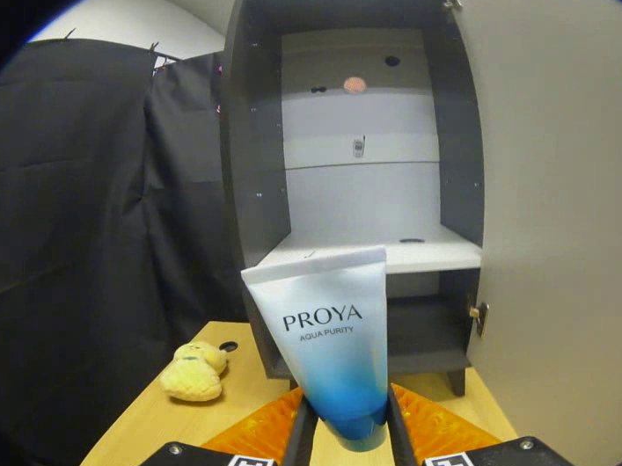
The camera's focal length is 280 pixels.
Which one is closer up, the small metal hinge at (479, 315) or the white-to-blue plastic cosmetic tube at (332, 337)?
white-to-blue plastic cosmetic tube
In this image, is the tall dark-grey cabinet at (250, 165) over 970 mm away from the camera?
no
For the small yellow plush toy at (193, 369) and the spot at pixel (542, 416), whose distance to the camera is larger?
small yellow plush toy at (193, 369)
The spot at pixel (320, 214) is how far from the camera in mm? Just the number.
640
Give the depth of the spot at pixel (484, 81) relative to the camera. Answer in mm. Just the number.
284
What's the range from the camera to the spot at pixel (380, 146) in mm? Just the number.
600
